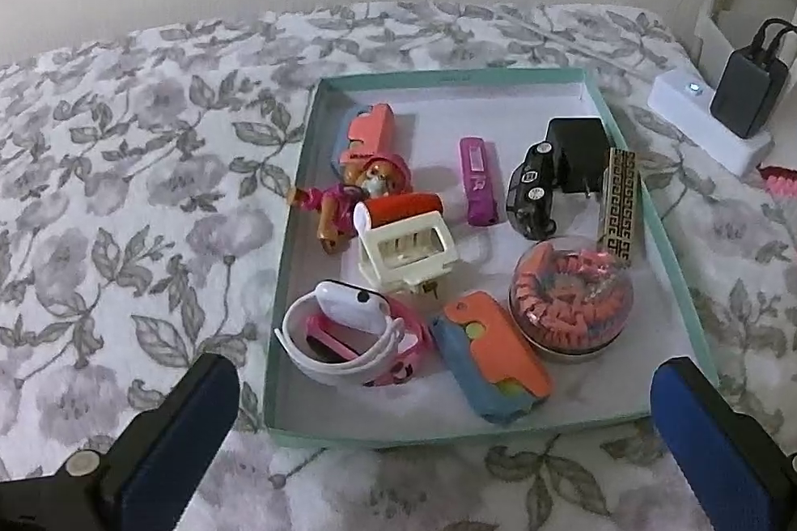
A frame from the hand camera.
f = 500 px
> Tell me how wide the orange-and-blue toy at pixel [502, 377] is. (in centimetres) Round it. Digits only.
4
> Which one is more in the foreground, the orange-and-blue toy at pixel [502, 377] or the doll at pixel [375, 176]?
orange-and-blue toy
